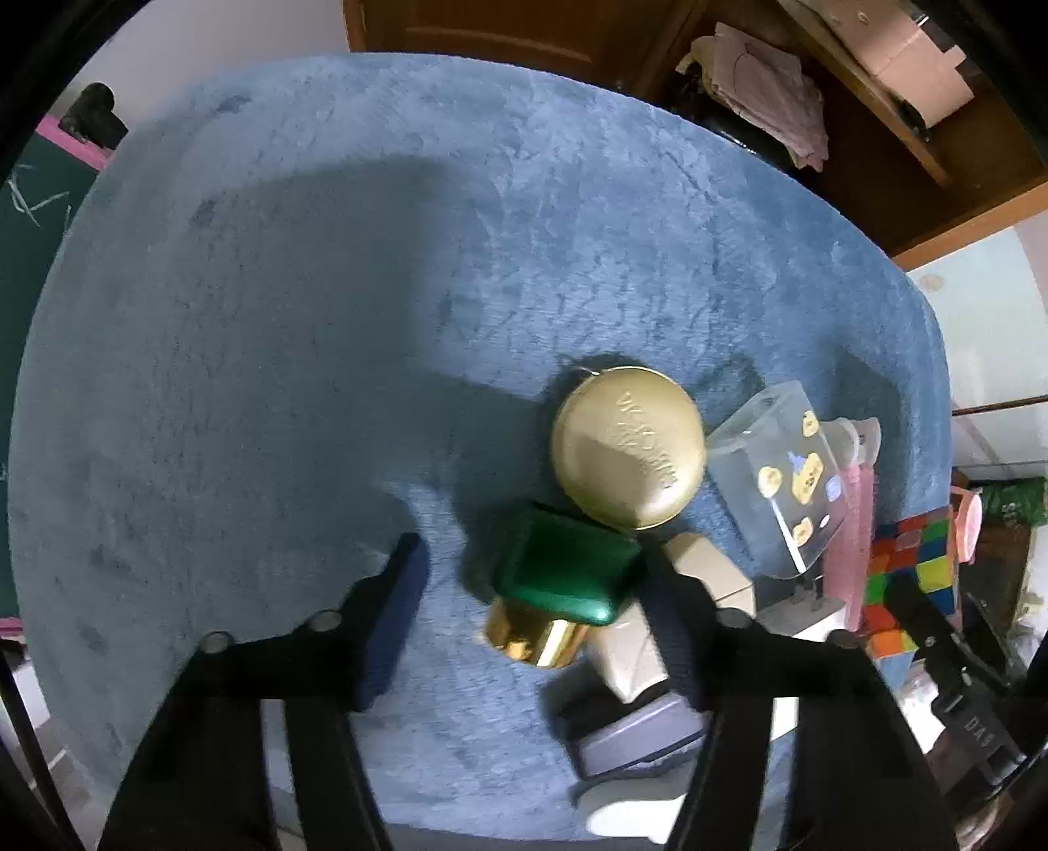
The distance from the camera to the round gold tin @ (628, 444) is 12 centimetres.
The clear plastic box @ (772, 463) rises 3 centimetres from the tabletop.
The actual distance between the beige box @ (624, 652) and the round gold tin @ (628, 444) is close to 7 centimetres.
